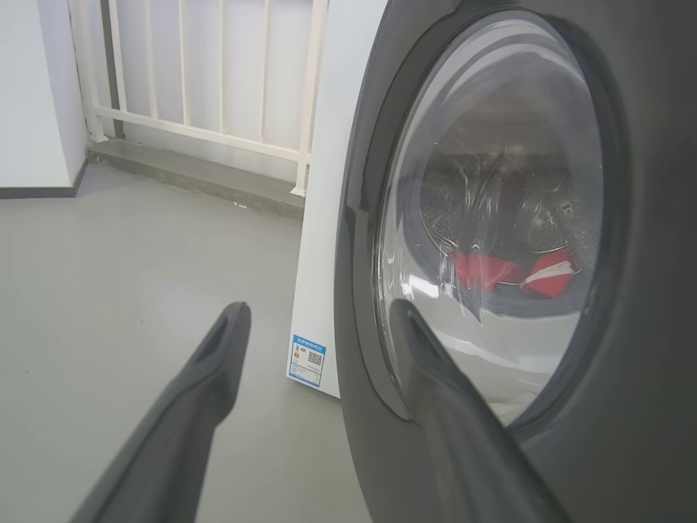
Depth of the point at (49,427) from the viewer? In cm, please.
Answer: 55.5cm.
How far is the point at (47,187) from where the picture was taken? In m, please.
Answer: 1.221m.
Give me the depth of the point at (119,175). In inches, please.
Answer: 58.1in.
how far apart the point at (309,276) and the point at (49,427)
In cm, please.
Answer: 51.5cm.
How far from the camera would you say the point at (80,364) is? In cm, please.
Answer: 67.5cm.
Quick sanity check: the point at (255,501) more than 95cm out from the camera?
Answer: No.
